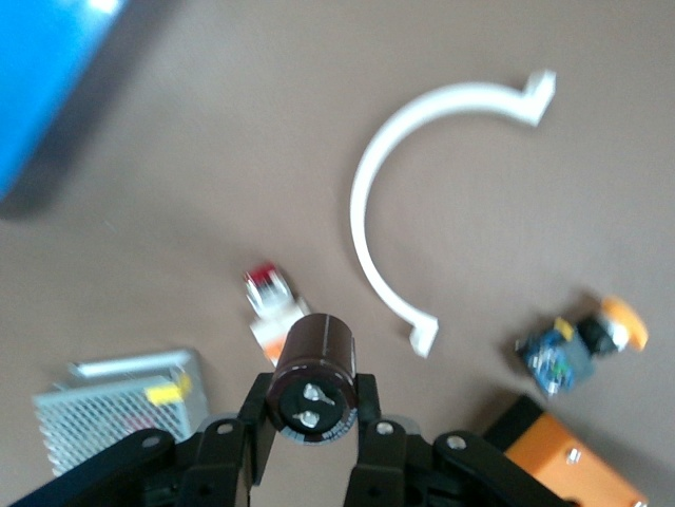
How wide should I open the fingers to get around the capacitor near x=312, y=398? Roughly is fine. 3 centimeters
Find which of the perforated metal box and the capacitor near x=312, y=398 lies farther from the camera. The perforated metal box
